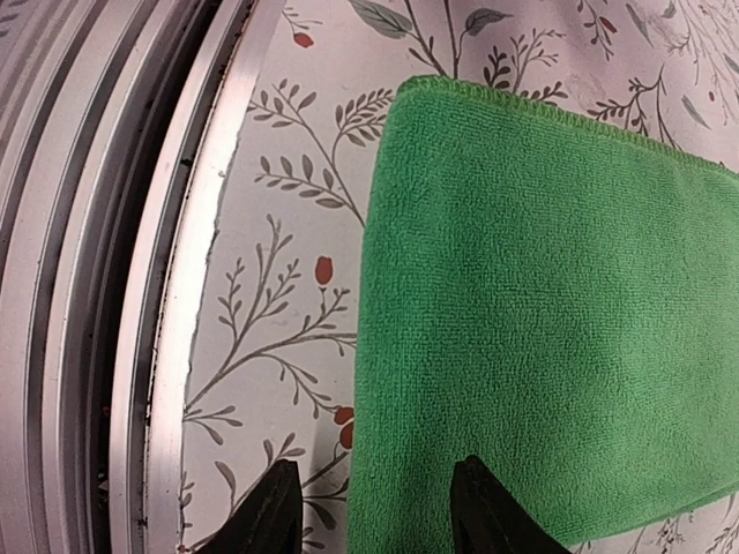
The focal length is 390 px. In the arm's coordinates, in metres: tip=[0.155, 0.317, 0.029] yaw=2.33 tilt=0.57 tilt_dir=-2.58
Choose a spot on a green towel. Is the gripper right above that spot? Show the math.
Green towel: at (550, 300)
Where the gripper would land: (373, 465)
Offset right in the image ≈ 0.056 m
Offset up in the image ≈ 0.045 m
Image right, in the arm's axes = (cos(yaw), sin(yaw)) = (cos(2.33), sin(2.33)) = (-0.688, 0.725)
Image up, in the arm's axes = (-sin(yaw), cos(yaw)) = (-0.725, -0.688)
Move = offset right · image right + offset up · image up = 0.056 · (-0.688, 0.725) + 0.045 · (-0.725, -0.688) = (-0.071, 0.010) m
Target = tip + move = (0.155, 0.317) + (-0.071, 0.010) = (0.084, 0.327) m
Distance to move = √((-0.071)² + 0.010²) = 0.072 m
Lined up (within 0.02 m)? 0.072 ≥ 0.02, so no
